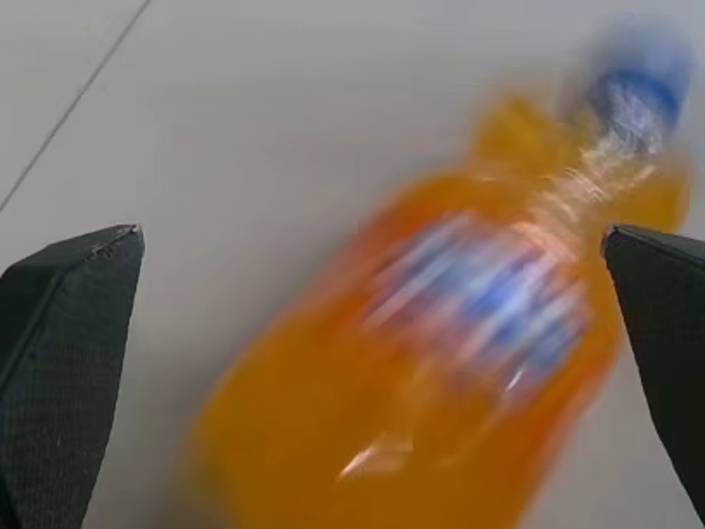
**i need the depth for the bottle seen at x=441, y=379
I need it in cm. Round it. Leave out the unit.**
13

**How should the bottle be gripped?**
Gently around its body, without crushing it.

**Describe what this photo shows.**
A blurry bottle with orange contents, a blue cap and a blue, white and reddish label lies at an angle on a pale surface. Two dark gripper fingers show at the left and right edges. A thin dark line crosses the surface at the upper left.

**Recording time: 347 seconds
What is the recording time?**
347 seconds

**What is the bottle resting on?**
The bottle is on a pale, smooth surface.

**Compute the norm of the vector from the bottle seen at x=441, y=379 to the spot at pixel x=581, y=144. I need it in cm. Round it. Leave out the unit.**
8

